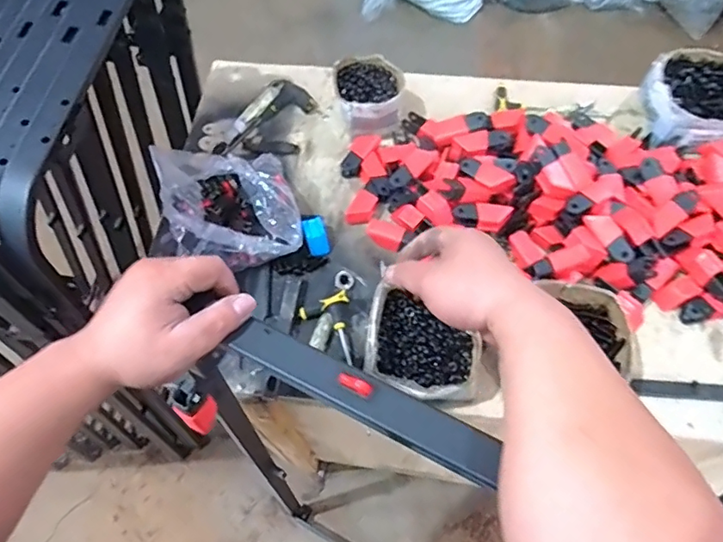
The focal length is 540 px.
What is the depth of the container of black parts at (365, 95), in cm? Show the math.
Endpoints: (368, 55), (368, 134)
True size ≈ 13.1 cm
Size in the image = 134 - 55 = 79 px
Depth = focal length · true size / size in the image = 540 · 13.1 / 79 = 89.5 cm
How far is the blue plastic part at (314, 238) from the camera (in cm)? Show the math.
Endpoints: (310, 216), (320, 257)
True size ≈ 6.4 cm
Size in the image = √((320 - 310)² + (257 - 216)²) = 42 px
Depth = focal length · true size / size in the image = 540 · 6.4 / 42 = 82.3 cm
